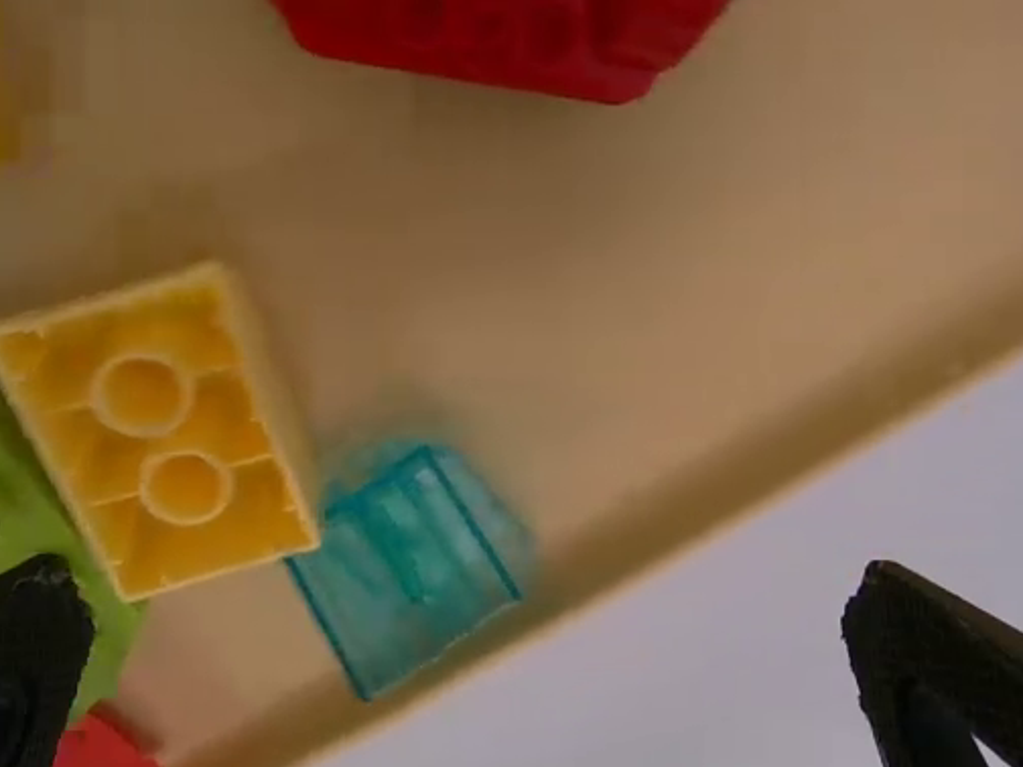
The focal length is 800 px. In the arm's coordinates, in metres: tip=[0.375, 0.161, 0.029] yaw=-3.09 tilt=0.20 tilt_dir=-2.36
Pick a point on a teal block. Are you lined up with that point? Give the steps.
Teal block: pixel (411, 567)
Spot straight below the gripper: (427, 447)
Gap right in the picture: about -0.003 m
Gap up in the picture: about -0.020 m
Picture right, in the arm's axes = (cos(yaw), sin(yaw)) = (cos(-3.09), sin(-3.09)) = (-0.999, -0.052)
Picture up, in the arm's axes = (-sin(yaw), cos(yaw)) = (0.052, -0.999)
Move = gap right * picture right + gap up * picture up = -0.003 * (-0.999, -0.052) + (-0.020) * (0.052, -0.999) = (0.002, 0.020) m
Goal = tip + move = (0.375, 0.161) + (0.002, 0.020) = (0.377, 0.181) m
Distance to move = sqrt(0.002^2 + 0.020^2) = 0.02010 m
Lined up (within 0.02 m)? 0.02010 >= 0.02, so no
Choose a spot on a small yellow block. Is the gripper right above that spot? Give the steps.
Small yellow block: pixel (149, 419)
Spot straight below the gripper: (427, 447)
Gap right in the picture: about -0.040 m
Gap up in the picture: about 0.013 m
Picture right, in the arm's axes = (cos(yaw), sin(yaw)) = (cos(-3.09), sin(-3.09)) = (-0.999, -0.052)
Picture up, in the arm's axes = (-sin(yaw), cos(yaw)) = (0.052, -0.999)
Move = gap right * picture right + gap up * picture up = -0.040 * (-0.999, -0.052) + 0.013 * (0.052, -0.999) = (0.041, -0.011) m
Goal = tip + move = (0.375, 0.161) + (0.041, -0.011) = (0.416, 0.150) m
Distance to move = sqrt(0.041^2 + (-0.011)^2) = 0.042 m
Lined up (within 0.02 m)? 0.042 >= 0.02, so no
